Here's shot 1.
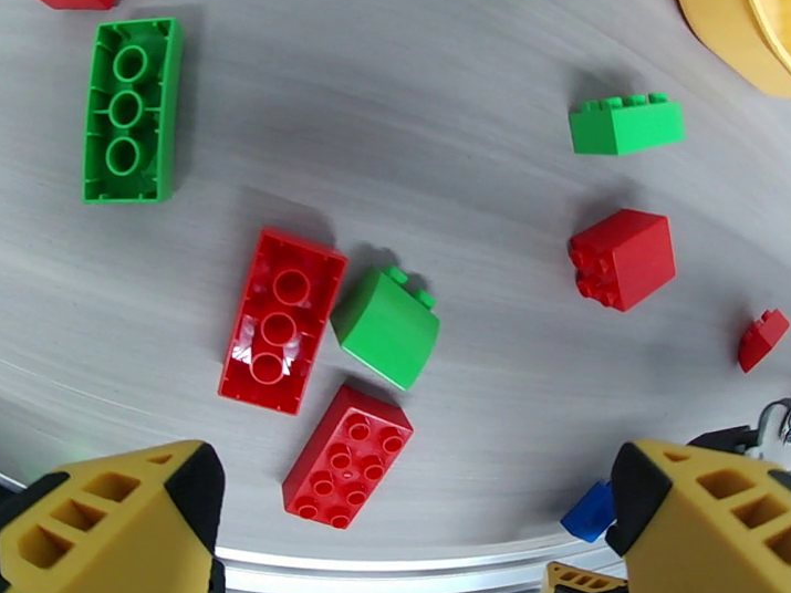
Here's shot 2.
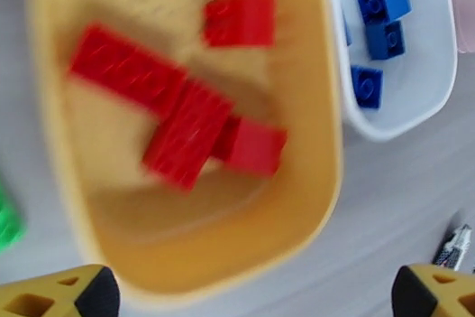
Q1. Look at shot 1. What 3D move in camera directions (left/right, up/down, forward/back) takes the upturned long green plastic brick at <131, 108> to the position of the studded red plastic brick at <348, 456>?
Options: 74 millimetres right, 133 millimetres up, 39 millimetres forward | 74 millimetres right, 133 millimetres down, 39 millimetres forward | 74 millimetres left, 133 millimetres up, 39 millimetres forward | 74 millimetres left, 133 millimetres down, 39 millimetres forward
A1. 74 millimetres right, 133 millimetres down, 39 millimetres forward

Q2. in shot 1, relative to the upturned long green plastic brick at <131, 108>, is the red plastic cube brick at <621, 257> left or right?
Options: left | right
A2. right

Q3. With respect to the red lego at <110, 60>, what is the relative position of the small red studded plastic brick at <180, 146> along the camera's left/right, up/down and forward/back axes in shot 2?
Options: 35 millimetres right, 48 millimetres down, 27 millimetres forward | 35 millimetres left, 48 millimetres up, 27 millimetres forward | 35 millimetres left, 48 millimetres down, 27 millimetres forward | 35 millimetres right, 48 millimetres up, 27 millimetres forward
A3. 35 millimetres right, 48 millimetres down, 27 millimetres forward

